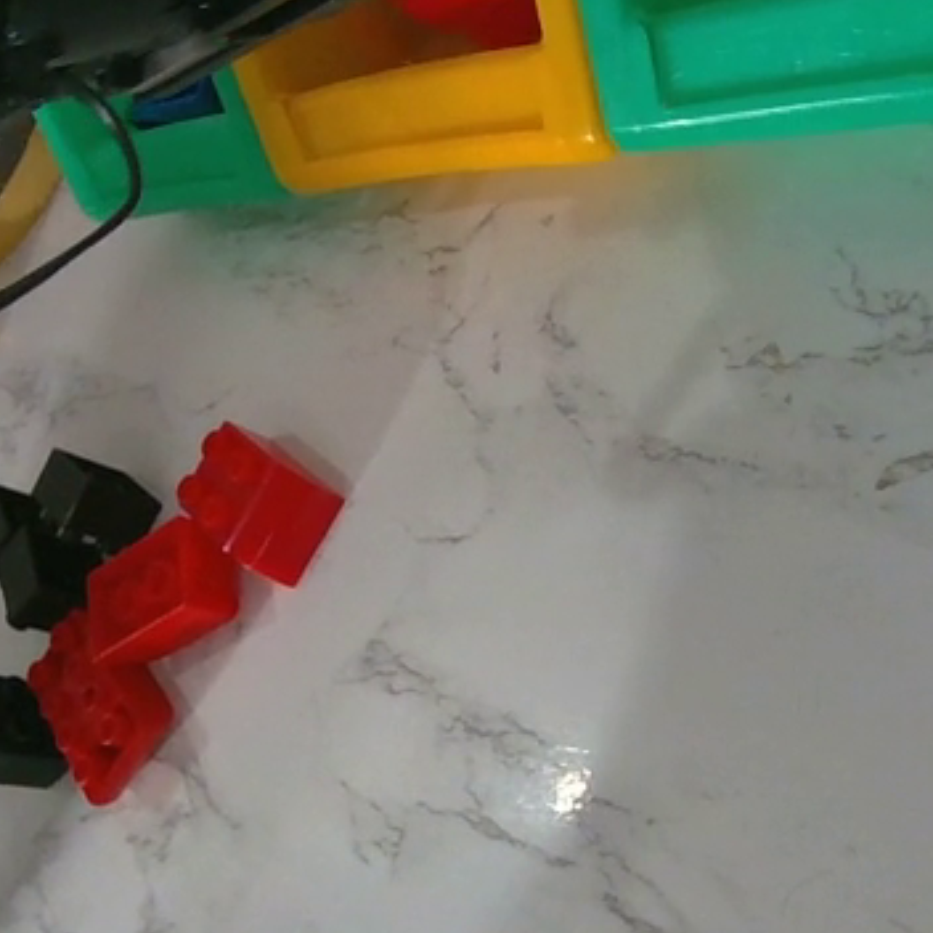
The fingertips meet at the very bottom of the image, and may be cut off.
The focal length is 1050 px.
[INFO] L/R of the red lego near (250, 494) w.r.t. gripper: left
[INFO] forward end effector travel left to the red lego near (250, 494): 21.4 centimeters
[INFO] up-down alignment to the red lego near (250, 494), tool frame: down 5.4 centimeters
